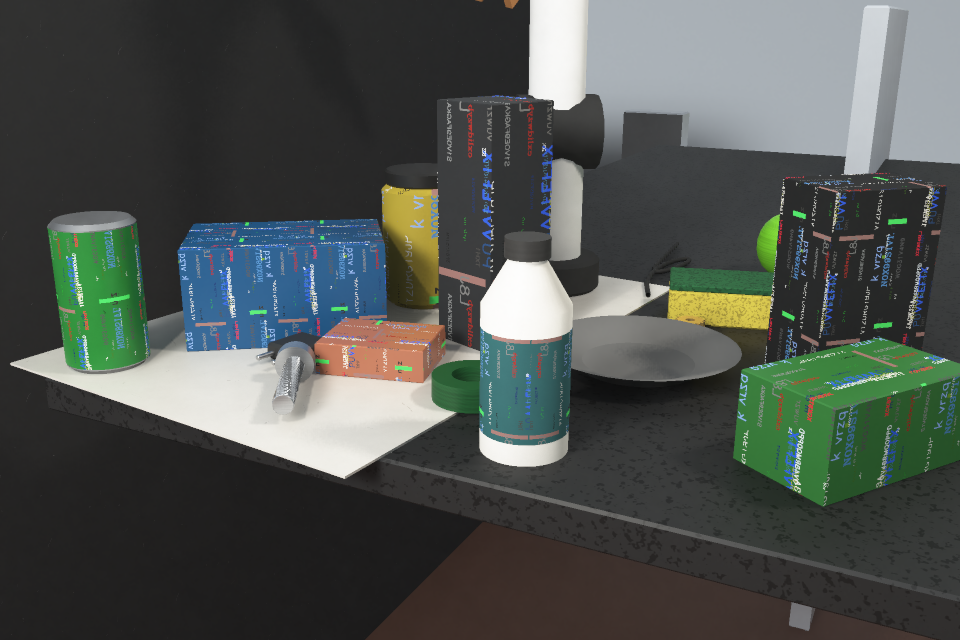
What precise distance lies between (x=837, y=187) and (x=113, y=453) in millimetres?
968

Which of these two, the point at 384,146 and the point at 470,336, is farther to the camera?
the point at 384,146

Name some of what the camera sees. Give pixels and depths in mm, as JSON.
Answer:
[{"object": "box", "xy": [380, 350], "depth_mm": 746}]

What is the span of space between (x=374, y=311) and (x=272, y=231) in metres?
0.123

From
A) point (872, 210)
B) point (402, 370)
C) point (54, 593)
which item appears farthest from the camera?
point (54, 593)

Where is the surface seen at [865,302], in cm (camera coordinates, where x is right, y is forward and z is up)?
(28.6, 70.2, 1.3)

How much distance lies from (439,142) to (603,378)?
0.243 meters

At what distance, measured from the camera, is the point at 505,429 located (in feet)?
1.995

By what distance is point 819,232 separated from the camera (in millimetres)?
689

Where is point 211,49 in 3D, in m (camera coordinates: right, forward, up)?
(-0.369, 1.300, 0.372)

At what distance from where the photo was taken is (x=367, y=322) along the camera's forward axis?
0.808 m

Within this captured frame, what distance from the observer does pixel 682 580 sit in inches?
83.77

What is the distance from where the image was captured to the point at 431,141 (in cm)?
187.3

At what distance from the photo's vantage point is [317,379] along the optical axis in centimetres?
75.4

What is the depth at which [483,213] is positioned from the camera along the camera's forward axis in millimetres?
780

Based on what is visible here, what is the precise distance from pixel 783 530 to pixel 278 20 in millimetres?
1147

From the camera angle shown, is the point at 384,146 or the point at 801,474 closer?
the point at 801,474

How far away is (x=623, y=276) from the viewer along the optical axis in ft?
3.505
